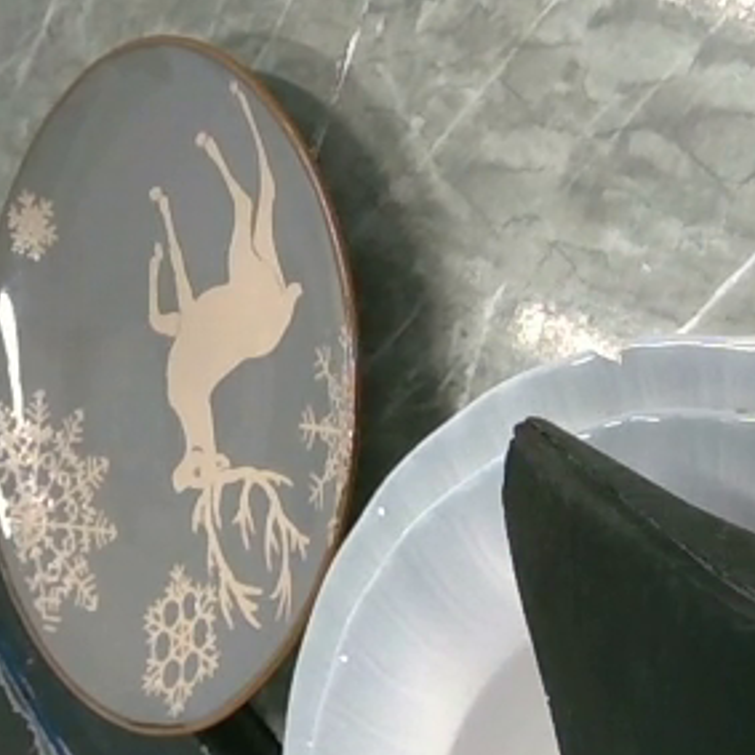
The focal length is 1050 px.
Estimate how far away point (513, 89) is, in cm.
24.5
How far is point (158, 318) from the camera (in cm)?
34.3
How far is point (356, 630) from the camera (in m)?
0.214
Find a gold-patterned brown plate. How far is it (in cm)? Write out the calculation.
Pixel: (169, 313)
Edges: (165, 38), (165, 729)
Span in pixels = 729 - 38 = 691 px
Real span ≈ 20.5 cm
Distance = focal length * real span / span in pixels = 1050 * 20.5 / 691 = 31.2 cm
